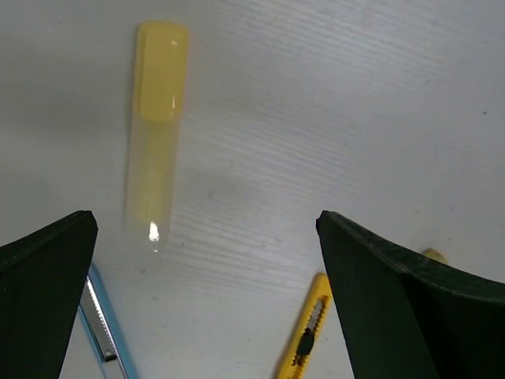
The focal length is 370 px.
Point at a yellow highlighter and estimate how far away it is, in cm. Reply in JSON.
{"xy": [162, 48], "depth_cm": 17.0}
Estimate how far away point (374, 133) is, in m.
0.203
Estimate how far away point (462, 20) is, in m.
0.188
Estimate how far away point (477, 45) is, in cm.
19.3
